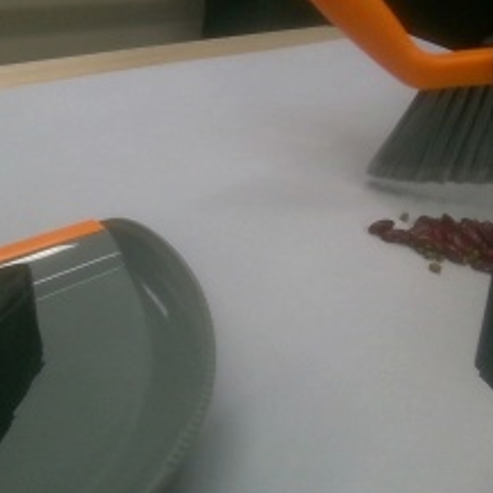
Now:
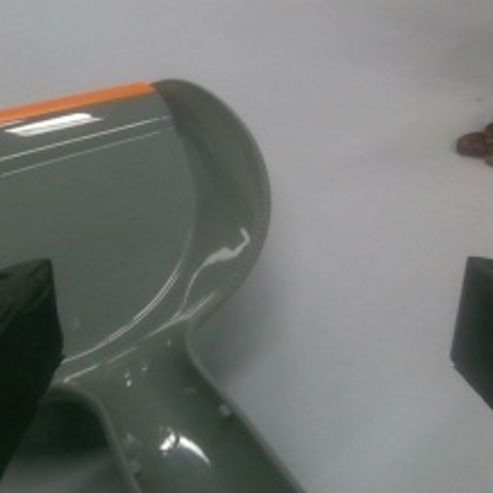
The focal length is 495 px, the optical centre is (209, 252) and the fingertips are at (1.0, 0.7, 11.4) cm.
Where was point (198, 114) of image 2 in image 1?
[147, 250]
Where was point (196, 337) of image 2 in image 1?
out of view
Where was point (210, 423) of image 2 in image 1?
out of view
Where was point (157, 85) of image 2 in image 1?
[105, 223]
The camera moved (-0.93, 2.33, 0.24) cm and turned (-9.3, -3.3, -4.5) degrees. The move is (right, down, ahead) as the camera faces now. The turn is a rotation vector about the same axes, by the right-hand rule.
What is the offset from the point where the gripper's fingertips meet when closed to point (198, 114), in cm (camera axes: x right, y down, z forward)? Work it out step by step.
Match in image 1: (147, 250)
Lens distortion: small
Without the rotation = (147, 250) rotated by (9.3, 3.3, 4.5) degrees = (179, 165)
Disparity in y = 165 - 114 = 51 px
Pixels from centre = 165 - 252 = -87 px
Depth = (focal length * move down - pixels from centre * move ahead) / disparity = (495 * 2.33 - (-87) * 0.24) / 51 = (1153.35 - (-20.88)) / 51 = 1174.23 / 51 = 23.0 cm
Right of the camera = (x - centre x) * depth / focal length = (198 - 209) * 23.0 / 495 = -0.5 cm
Down from the camera = (y - centre y) * depth / focal length = (114 - 252) * 23.0 / 495 = -6.4 cm
Offset = (right, down, depth) - fingertips = (-0.5, -6.4, 23.0) - (1.0, 0.7, 11.4) = (-1.5, -7.1, 11.6) cm
If I closed now, would that point be between the fingertips? no
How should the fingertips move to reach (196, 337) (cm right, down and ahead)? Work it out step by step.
Match in image 1: out of view, so can't triangulate
Estimated depth ~ 15.8 cm
Right of the camera = (x - centre x) * depth / focal length = (196 - 209) * 15.8 / 495 = -0.4 cm
Down from the camera = (y - centre y) * depth / focal length = (337 - 252) * 15.8 / 495 = 2.7 cm
Offset = (right, down, depth) - fingertips = (-0.4, 2.7, 15.8) - (1.0, 0.7, 11.4) = (-1.4, 2.0, 4.4) cm
If I closed now, would that point be between the fingertips? no
